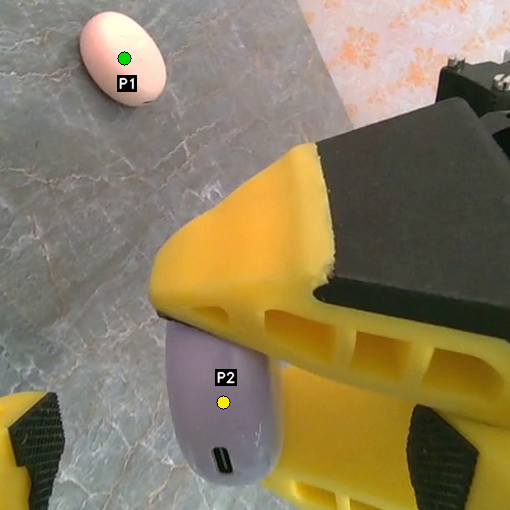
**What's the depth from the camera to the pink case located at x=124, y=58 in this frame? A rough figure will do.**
approximately 248 mm

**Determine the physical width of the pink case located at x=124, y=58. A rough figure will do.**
approximately 49 mm

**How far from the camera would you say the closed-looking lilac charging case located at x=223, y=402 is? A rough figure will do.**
approximately 88 mm

